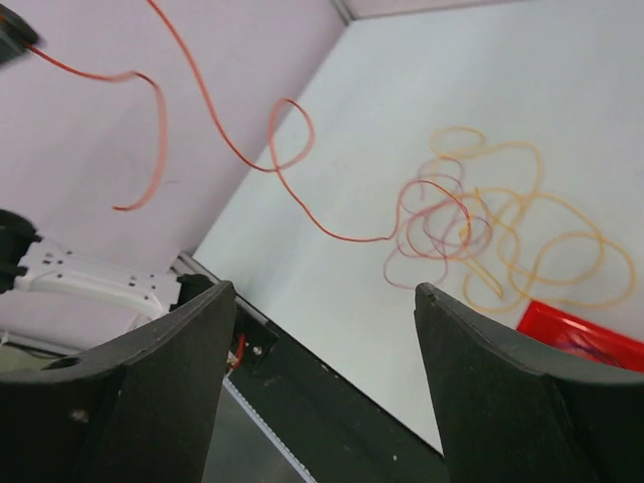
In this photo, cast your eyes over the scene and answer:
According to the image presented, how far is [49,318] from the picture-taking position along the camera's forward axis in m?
0.779

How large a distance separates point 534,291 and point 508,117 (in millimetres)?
276

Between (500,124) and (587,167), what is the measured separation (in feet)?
0.478

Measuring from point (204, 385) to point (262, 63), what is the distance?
0.919m

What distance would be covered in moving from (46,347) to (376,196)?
2.325 ft

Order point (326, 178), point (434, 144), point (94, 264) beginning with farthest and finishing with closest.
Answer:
1. point (326, 178)
2. point (434, 144)
3. point (94, 264)

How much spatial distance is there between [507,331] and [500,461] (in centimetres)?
2.9

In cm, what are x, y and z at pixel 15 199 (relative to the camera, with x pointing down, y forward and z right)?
(-7.9, 68.7, -54.9)

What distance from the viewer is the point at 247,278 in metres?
0.752

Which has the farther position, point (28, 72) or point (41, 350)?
point (41, 350)

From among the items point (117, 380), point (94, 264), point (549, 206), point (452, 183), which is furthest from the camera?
point (452, 183)

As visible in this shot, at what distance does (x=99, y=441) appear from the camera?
0.063 meters

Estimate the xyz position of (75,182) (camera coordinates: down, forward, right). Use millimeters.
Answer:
(-117, 740, -476)

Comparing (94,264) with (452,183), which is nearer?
(94,264)

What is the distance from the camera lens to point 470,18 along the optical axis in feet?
2.389

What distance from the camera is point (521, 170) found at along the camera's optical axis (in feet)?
1.748

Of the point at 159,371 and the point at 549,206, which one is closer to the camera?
the point at 159,371

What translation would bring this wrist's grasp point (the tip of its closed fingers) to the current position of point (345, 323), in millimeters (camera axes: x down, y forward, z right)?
(100, 433, 29)

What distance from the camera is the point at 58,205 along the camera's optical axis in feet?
2.405

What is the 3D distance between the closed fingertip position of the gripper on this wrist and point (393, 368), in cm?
39.9

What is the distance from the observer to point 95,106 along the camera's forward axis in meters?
0.720

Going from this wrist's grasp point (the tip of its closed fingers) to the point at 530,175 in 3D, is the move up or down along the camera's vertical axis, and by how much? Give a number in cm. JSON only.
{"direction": "up", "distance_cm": 10.9}

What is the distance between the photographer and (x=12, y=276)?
46.7cm

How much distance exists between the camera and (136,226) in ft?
2.748

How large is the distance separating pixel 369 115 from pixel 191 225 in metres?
0.476

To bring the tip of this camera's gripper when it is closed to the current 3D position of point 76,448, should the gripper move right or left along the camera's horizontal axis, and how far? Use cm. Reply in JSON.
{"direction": "left", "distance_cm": 3.7}

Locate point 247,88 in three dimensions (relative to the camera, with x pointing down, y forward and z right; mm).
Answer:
(-357, 896, -182)
